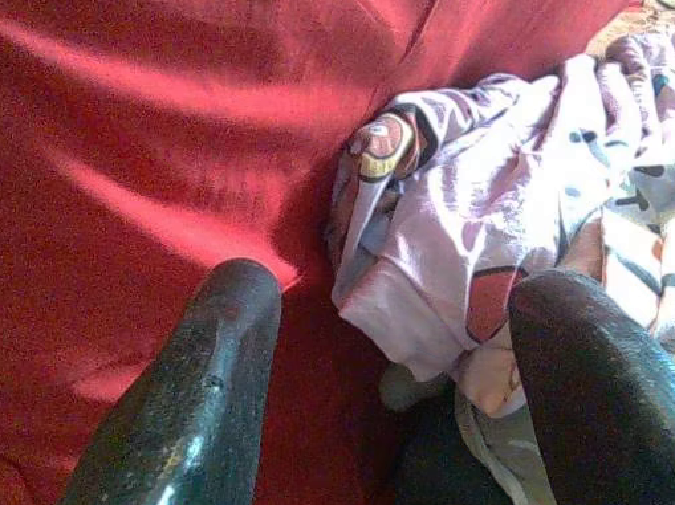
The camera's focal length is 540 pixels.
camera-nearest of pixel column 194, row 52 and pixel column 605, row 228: Pixel column 194, row 52
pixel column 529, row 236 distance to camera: 383 mm
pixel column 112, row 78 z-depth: 177 mm
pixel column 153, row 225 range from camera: 231 mm
